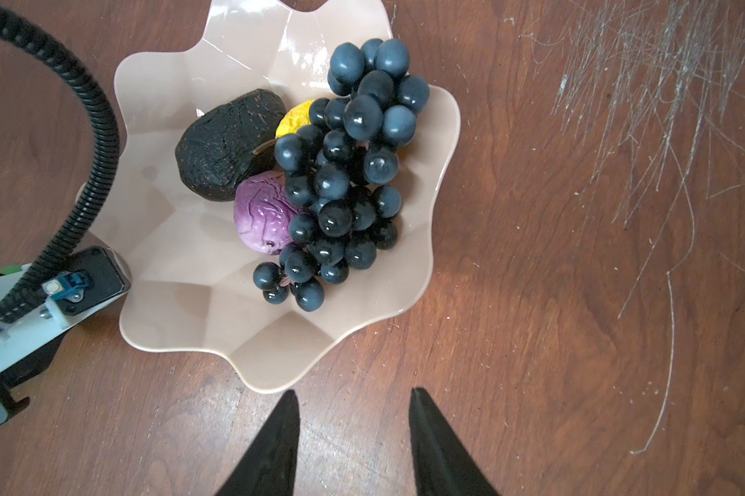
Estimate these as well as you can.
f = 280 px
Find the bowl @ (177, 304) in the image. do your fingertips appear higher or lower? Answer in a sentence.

In the image, the fingertips appear lower than the bowl @ (177, 304).

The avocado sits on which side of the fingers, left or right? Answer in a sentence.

To grasp the avocado, the jaws have to slide left.

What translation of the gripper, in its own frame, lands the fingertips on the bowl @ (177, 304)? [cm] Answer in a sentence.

In the gripper frame, the offset from the fingertips to the bowl @ (177, 304) is 12.3 cm to the left, 3.8 cm down and 10.1 cm forward.

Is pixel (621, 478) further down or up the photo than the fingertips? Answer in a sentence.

In the photo, pixel (621, 478) appears further down.

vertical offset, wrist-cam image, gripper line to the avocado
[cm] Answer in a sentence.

In the tool frame, the up-or-down offset from the tool line to the avocado is 5.9 cm up.

